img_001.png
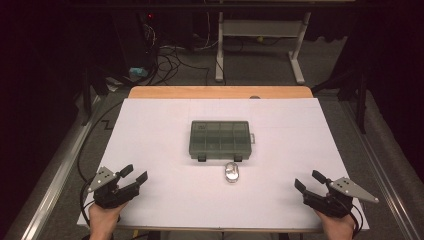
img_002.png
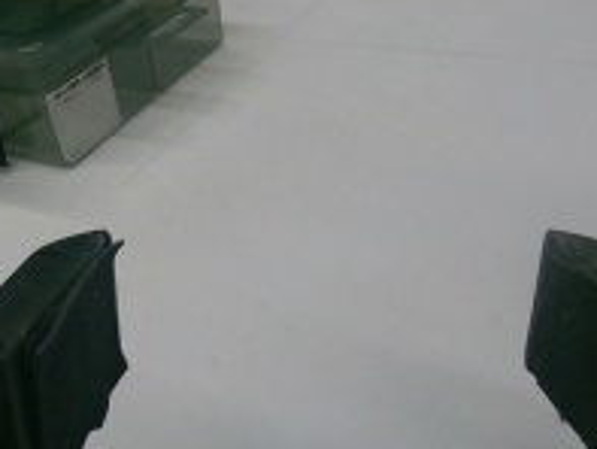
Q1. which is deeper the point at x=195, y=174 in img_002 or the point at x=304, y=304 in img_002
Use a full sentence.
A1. For the point at x=195, y=174 in img_002 versus the point at x=304, y=304 in img_002, the deeper object is the point at x=195, y=174 in img_002.

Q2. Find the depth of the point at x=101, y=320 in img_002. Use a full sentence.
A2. Judging by eye, the point at x=101, y=320 in img_002 is 8.9 cm from the camera.

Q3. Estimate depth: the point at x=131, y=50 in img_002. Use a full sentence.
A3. The camera is separated from the point at x=131, y=50 in img_002 by 26.8 cm.

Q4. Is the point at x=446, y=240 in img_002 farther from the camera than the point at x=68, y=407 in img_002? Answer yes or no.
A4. yes

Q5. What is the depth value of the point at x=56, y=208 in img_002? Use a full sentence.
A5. The distance between the lens and the point at x=56, y=208 in img_002 is 23.2 cm.

